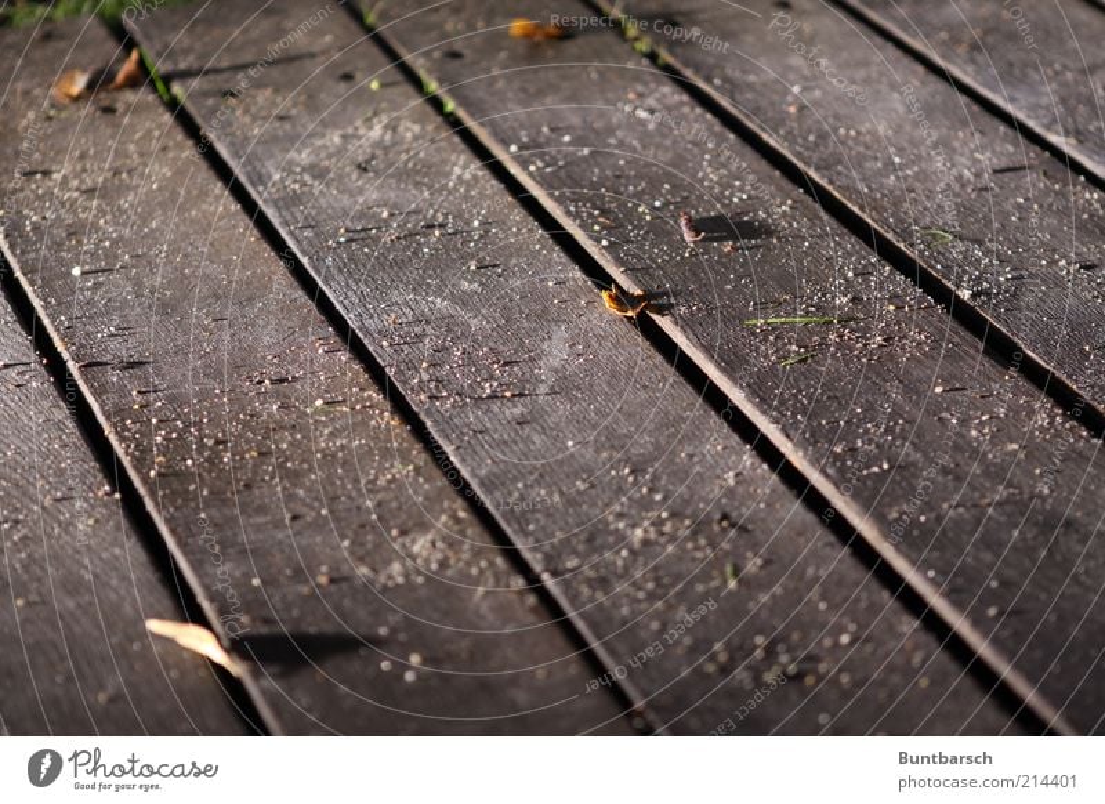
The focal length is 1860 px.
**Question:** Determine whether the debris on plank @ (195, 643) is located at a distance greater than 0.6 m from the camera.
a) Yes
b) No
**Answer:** a

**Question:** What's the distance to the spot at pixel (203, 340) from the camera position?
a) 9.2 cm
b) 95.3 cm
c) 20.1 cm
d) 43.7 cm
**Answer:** b

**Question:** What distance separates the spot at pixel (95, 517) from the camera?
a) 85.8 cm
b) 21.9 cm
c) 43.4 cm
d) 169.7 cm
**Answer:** a

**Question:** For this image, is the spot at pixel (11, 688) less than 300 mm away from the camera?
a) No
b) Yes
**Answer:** a

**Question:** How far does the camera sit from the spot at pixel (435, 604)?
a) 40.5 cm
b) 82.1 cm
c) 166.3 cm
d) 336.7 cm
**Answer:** b

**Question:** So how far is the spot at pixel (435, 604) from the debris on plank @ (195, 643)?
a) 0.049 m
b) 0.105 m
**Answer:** b

